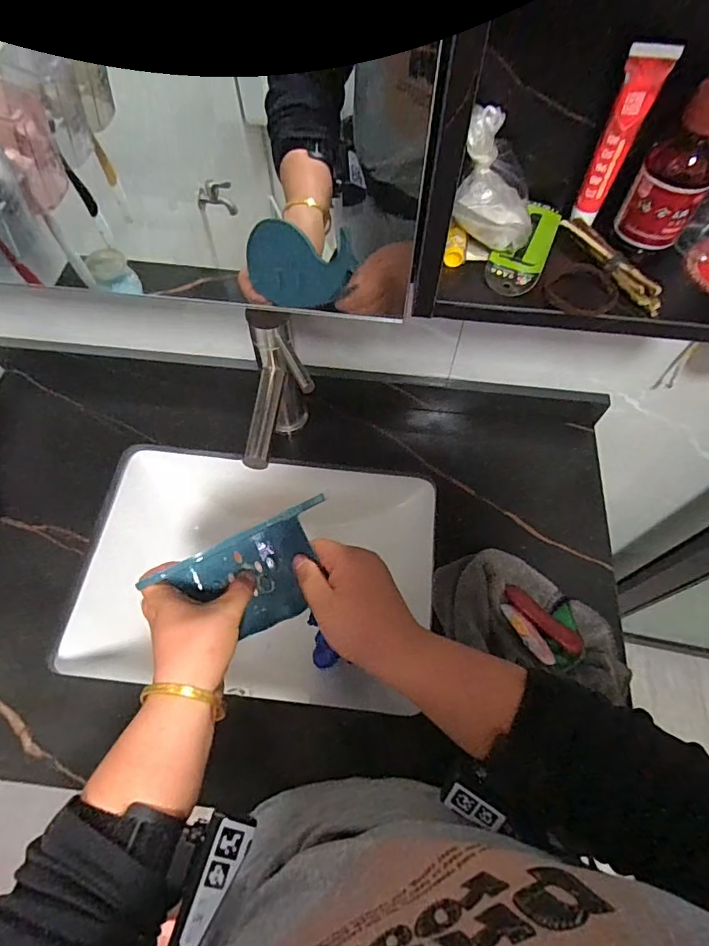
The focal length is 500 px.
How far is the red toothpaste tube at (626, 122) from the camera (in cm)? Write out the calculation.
Opposite edges: (663, 44), (571, 219)
Real span ≈ 13.3 cm
Span in the image = √((663 - 571)² + (219 - 44)²) = 198 px
Depth = focal length × real span / span in the image = 500 × 13.3 / 198 = 33.6 cm
